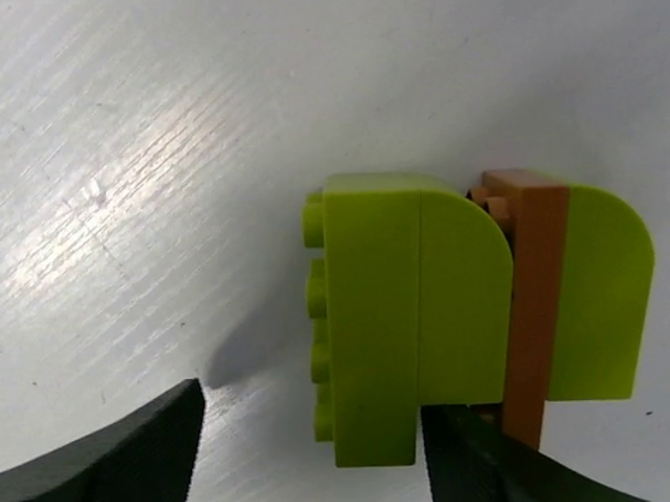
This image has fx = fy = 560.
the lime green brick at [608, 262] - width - 1.7 cm.
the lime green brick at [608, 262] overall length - 4.2 cm.
